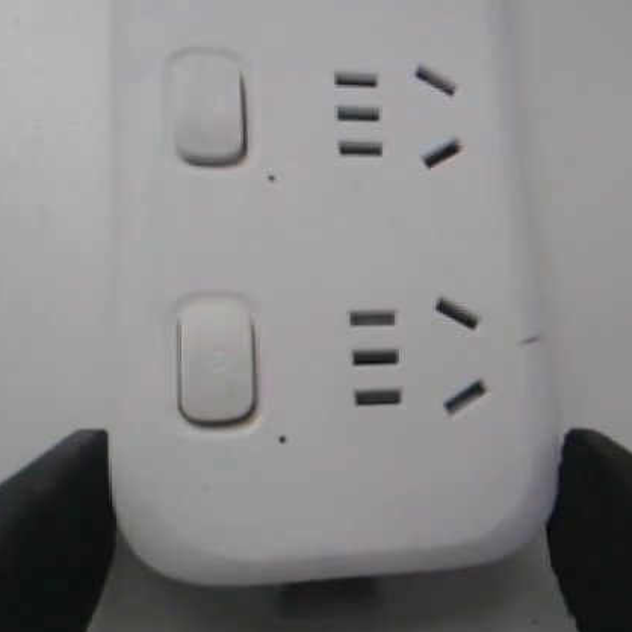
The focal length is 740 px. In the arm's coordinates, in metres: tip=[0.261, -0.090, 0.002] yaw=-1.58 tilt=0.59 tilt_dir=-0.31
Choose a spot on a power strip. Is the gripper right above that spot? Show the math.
Power strip: at (331, 413)
Where the gripper would land: (341, 514)
Gap right in the image ≈ -0.004 m
Gap up in the image ≈ 0.016 m
Image right, in the arm's axes = (cos(yaw), sin(yaw)) = (cos(-1.58), sin(-1.58)) = (-0.009, -1.000)
Image up, in the arm's axes = (-sin(yaw), cos(yaw)) = (1.000, -0.009)
Move = gap right × image right + gap up × image up = -0.004 × (-0.009, -1.000) + 0.016 × (1.000, -0.009) = (0.016, 0.004) m
Target = tip + move = (0.261, -0.090) + (0.016, 0.004) = (0.277, -0.086) m
Length of the move = √(0.016² + 0.004²) = 0.016 m
Lined up (within 0.02 m)? 0.016 < 0.02, so yes
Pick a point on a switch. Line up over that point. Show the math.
Switch: at (218, 387)
Where the gripper would land: (341, 514)
Gap right in the image ≈ -0.021 m
Gap up in the image ≈ 0.019 m
Image right, in the arm's axes = (cos(yaw), sin(yaw)) = (cos(-1.58), sin(-1.58)) = (-0.009, -1.000)
Image up, in the arm's axes = (-sin(yaw), cos(yaw)) = (1.000, -0.009)
Move = gap right × image right + gap up × image up = -0.021 × (-0.009, -1.000) + 0.019 × (1.000, -0.009) = (0.019, 0.021) m
Target = tip + move = (0.261, -0.090) + (0.019, 0.021) = (0.280, -0.069) m
Length of the move = √(0.019² + 0.021²) = 0.028 m
Lined up before the move (within 0.02 m)? 0.028 ≥ 0.02, so no
